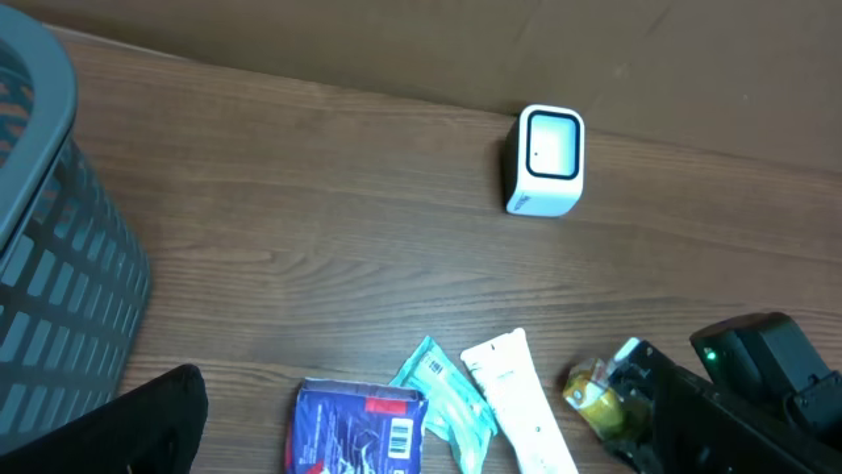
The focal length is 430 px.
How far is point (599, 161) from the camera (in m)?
0.64
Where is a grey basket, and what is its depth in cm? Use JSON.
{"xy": [74, 261], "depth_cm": 27.8}
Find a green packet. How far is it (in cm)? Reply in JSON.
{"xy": [461, 421], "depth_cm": 43.3}
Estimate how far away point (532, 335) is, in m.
0.52
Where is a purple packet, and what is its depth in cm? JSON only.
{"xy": [355, 435], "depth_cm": 37.7}
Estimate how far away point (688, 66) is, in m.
0.54
